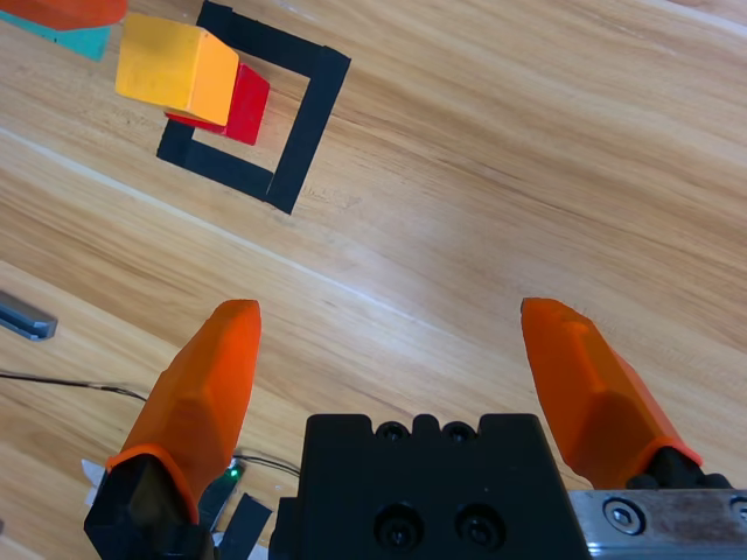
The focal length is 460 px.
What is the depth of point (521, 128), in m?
0.27
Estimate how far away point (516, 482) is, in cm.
7.0
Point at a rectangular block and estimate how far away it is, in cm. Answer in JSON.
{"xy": [252, 88], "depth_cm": 26.6}
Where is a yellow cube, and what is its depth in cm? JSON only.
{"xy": [175, 67], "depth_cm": 21.2}
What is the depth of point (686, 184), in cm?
25.7
